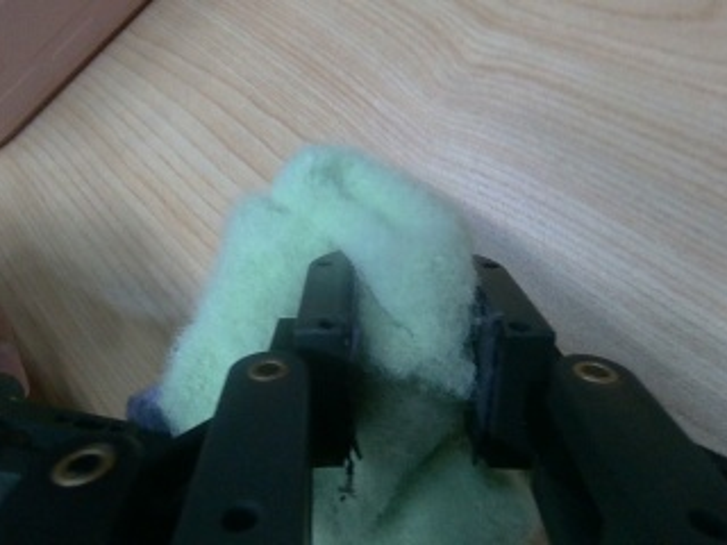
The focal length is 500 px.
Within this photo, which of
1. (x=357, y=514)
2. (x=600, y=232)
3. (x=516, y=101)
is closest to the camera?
(x=357, y=514)

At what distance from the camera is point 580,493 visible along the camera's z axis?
0.186 ft

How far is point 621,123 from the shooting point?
0.133 meters

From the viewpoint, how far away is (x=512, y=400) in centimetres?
7.7

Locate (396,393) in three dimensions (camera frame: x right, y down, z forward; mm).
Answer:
(6, 21, 84)

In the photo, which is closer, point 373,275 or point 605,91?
point 373,275

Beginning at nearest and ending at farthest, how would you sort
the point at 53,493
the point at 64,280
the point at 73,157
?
1. the point at 53,493
2. the point at 64,280
3. the point at 73,157

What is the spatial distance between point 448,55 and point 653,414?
0.432 feet

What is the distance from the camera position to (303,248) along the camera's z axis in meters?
0.094

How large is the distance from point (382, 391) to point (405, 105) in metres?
0.104

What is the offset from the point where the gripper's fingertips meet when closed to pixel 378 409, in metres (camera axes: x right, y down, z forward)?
(-0.004, 0.017, -0.028)

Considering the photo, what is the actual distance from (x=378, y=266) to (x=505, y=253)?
0.053 m

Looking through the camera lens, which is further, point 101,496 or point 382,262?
point 382,262

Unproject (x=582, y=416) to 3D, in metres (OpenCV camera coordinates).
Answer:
(0.027, 0.018, 0.062)

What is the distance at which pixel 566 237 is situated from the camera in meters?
0.126

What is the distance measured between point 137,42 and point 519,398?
0.739 feet

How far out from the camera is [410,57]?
16.5 centimetres

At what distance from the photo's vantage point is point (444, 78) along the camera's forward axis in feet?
0.515

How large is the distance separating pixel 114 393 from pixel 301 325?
106mm

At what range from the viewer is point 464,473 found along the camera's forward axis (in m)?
0.085

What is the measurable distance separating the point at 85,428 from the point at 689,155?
0.484 ft

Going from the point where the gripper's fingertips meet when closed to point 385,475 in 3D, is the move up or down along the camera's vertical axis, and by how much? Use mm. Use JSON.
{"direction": "down", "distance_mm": 28}

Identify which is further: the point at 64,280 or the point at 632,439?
the point at 64,280

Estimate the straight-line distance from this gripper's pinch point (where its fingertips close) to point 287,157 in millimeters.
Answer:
76

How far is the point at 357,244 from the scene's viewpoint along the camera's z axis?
0.093m

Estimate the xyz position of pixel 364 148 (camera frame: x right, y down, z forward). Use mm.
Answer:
(0, -39, 156)

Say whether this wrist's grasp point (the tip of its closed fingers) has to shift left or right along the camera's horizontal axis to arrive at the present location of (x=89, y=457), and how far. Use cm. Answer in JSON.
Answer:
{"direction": "left", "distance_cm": 3.8}
